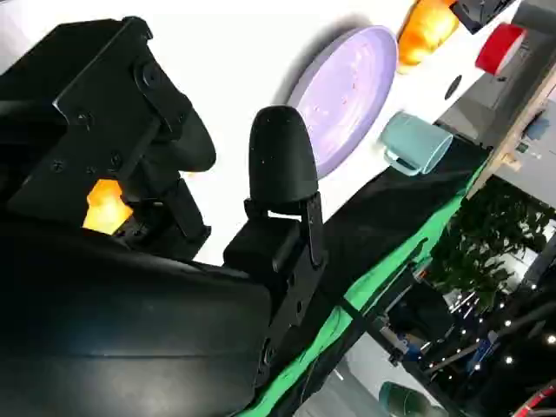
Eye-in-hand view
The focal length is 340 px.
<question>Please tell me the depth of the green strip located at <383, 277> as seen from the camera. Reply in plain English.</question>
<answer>Roughly 1020 mm.</answer>
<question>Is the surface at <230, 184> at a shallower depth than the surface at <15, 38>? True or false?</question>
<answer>False</answer>
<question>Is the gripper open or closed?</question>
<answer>The gripper is open, with a gap between its two black fingers.</answer>
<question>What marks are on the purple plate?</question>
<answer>The plate has a few small reddish specks on it.</answer>
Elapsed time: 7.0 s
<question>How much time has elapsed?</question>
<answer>7.0 s have elapsed.</answer>
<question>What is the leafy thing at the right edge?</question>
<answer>It is a green plant.</answer>
